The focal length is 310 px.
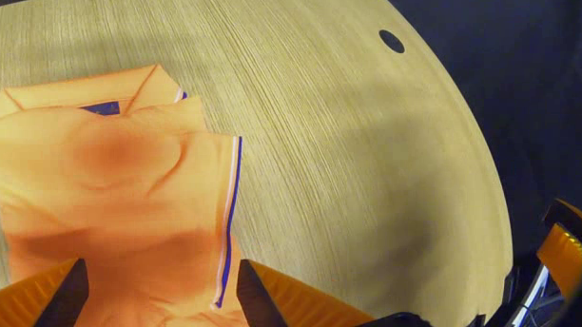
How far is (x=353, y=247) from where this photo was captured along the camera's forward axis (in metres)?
0.278

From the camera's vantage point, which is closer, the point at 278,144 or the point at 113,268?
the point at 113,268

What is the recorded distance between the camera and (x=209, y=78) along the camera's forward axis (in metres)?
0.275

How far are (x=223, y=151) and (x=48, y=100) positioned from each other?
159 mm

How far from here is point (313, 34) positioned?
0.370 meters

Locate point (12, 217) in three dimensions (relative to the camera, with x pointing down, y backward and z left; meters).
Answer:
(0.051, -0.146, 0.190)

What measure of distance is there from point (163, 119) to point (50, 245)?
0.143m

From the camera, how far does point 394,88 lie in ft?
1.304

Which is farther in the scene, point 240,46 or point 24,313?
point 240,46

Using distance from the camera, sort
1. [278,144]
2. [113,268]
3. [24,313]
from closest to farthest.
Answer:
[24,313], [113,268], [278,144]

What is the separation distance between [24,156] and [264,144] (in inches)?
8.07

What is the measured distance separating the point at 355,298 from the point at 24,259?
282 millimetres

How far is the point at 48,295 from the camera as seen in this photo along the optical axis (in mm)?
83

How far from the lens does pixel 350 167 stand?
308 millimetres

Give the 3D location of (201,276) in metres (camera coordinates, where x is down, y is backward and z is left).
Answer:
(0.093, -0.200, 0.058)

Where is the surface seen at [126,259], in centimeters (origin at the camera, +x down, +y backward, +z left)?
(7.9, -17.8, 10.7)

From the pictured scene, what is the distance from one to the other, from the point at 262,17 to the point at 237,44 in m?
0.075

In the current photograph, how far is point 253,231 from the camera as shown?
240 mm

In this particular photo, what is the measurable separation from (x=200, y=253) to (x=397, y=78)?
1.212 ft

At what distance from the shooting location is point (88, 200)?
17.7 centimetres

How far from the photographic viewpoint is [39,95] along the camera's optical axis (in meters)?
0.183

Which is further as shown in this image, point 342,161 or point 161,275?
point 342,161

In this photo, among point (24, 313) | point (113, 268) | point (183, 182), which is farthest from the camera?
point (183, 182)
